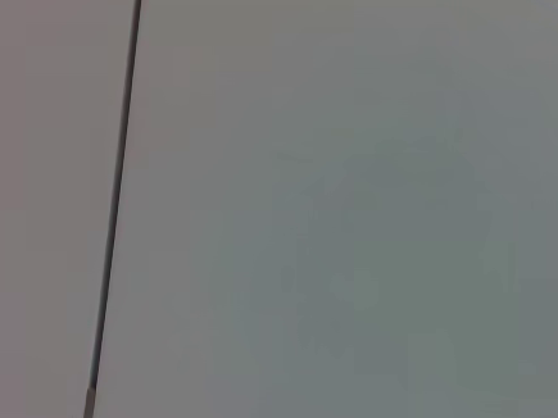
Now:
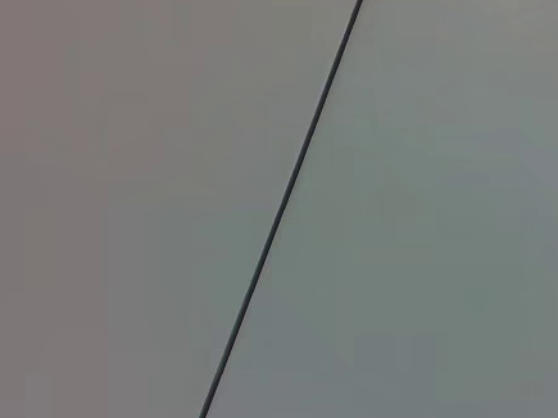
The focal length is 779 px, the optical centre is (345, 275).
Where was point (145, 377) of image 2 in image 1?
[34, 185]
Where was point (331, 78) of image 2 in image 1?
out of view
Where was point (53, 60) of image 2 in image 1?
out of view
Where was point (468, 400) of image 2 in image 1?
[393, 135]
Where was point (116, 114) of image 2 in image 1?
out of view
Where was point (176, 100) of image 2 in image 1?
out of view
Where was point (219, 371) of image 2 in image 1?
[115, 162]
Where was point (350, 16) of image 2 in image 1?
out of view
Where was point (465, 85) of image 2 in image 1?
out of view
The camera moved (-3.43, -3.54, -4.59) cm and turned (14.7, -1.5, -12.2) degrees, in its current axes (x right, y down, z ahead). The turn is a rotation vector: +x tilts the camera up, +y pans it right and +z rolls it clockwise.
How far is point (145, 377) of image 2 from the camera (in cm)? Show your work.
In image 1: (34, 185)
Lens distortion: small
Corrected for the turn = (34, 185) rotated by (-14.7, 1.5, 12.2) degrees = (64, 323)
Shift in x = 64 - 145 = -81 px
Pixels from centre = 64 - 345 = -281 px
Depth = (focal length × move right - pixels from centre × move ahead) / shift = (779 × (-3.43) - (-281) × (-4.59)) / (-81) = (-2671.97 - 1289.79) / (-81) = -3961.76 / (-81) = 48.9 cm
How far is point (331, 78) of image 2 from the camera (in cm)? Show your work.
In image 1: out of view, so can't triangulate
Estimated depth ≈ 55.2 cm
